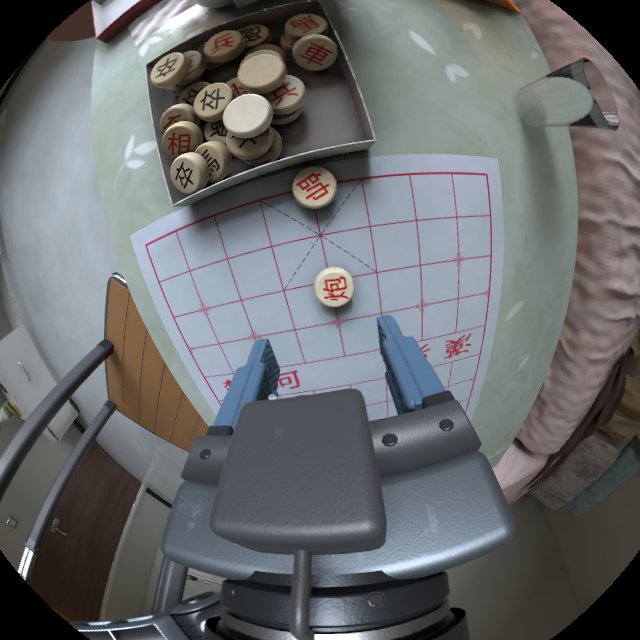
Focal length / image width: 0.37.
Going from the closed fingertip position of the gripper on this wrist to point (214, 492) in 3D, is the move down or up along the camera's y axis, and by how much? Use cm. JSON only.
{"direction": "down", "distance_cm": 3.4}

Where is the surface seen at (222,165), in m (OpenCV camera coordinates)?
(-0.084, -0.133, 0.163)

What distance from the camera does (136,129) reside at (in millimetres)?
149

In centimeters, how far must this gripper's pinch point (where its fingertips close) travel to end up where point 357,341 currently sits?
12.4

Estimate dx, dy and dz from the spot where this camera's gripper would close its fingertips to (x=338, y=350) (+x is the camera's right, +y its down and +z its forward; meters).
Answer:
(0.018, 0.019, 0.123)

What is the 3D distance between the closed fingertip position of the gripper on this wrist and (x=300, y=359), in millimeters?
135

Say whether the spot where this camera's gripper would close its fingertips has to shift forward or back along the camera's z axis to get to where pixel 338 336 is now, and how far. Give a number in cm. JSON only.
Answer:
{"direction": "forward", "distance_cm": 11.4}

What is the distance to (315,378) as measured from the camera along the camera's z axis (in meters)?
0.300

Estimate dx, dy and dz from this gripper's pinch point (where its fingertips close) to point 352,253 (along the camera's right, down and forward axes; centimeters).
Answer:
(2.9, -8.3, 7.1)

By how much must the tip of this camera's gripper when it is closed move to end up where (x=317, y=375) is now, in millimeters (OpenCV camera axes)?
(-7, 54, 140)

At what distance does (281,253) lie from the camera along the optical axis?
0.746 ft

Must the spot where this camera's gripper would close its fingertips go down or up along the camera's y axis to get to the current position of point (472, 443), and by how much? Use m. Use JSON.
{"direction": "down", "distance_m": 0.017}

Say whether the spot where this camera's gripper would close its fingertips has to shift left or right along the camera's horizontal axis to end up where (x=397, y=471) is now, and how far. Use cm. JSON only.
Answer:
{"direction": "right", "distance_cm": 1.7}

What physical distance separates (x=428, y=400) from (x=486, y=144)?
0.917 ft

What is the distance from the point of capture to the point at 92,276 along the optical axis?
2.114 feet

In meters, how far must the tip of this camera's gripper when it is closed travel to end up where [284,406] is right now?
0.105

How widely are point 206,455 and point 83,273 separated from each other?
1.145 m

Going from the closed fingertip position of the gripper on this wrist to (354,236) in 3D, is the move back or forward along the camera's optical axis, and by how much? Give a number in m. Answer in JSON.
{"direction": "forward", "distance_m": 0.063}

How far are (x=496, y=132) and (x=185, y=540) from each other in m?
0.380

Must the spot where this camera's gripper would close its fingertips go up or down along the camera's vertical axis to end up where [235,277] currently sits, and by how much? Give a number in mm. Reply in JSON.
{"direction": "up", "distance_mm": 62}
